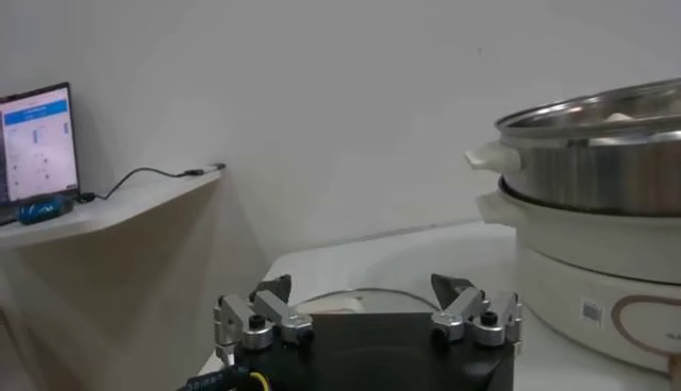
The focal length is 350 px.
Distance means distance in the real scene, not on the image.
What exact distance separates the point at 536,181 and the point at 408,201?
406 mm

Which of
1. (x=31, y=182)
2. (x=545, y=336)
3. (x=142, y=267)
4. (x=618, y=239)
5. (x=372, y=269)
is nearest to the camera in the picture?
(x=618, y=239)

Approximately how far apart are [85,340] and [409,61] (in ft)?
3.479

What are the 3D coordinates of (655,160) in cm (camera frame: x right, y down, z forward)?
(21.7, -2.6, 24.0)

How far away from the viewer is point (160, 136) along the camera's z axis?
29.55 inches

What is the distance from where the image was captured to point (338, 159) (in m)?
0.719

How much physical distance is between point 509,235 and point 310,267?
1.200 ft

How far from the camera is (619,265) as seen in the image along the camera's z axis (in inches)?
11.13

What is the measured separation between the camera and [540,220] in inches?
13.01

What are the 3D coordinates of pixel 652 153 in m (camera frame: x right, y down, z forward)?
(0.214, -0.031, 0.240)

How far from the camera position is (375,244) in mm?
706

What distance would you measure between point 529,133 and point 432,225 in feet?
1.429

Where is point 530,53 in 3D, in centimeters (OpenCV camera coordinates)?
(33.8, -26.3, 62.8)

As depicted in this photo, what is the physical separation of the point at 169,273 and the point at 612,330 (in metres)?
0.844

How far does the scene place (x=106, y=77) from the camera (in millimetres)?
732

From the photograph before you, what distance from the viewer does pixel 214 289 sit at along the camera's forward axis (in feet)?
2.730

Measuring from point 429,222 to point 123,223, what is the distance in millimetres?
697

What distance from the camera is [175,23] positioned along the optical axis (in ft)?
2.261

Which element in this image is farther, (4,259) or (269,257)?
(4,259)

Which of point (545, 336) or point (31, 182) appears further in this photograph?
point (31, 182)

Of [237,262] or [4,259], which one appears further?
[4,259]

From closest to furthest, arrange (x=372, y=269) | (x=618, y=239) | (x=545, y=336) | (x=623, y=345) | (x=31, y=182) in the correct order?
(x=618, y=239), (x=623, y=345), (x=545, y=336), (x=372, y=269), (x=31, y=182)

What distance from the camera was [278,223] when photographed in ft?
2.527
